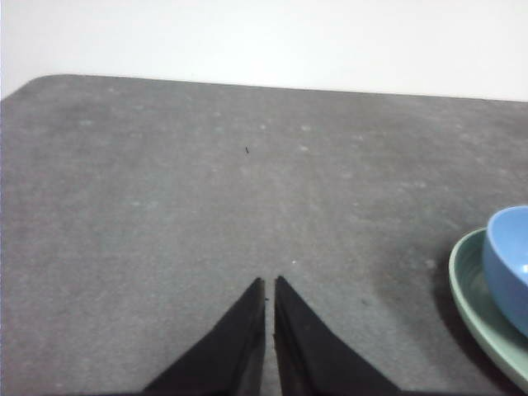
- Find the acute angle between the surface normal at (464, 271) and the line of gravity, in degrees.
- 51°.
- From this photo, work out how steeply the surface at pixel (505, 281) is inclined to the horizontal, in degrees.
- 74°.
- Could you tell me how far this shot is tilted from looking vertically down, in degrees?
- 57°.
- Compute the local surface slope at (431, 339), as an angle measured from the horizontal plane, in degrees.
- 0°.
